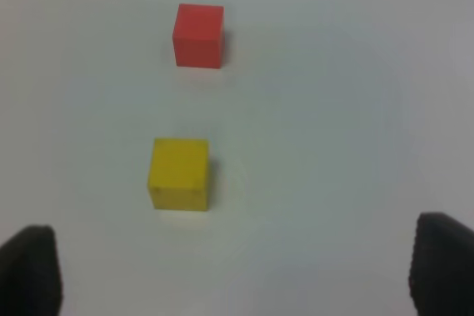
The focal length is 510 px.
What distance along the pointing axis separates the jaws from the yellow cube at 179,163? About 227 millimetres.
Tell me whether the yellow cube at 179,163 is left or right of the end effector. Should be left.
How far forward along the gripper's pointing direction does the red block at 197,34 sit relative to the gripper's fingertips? Still 333 millimetres.
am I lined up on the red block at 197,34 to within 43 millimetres Yes.
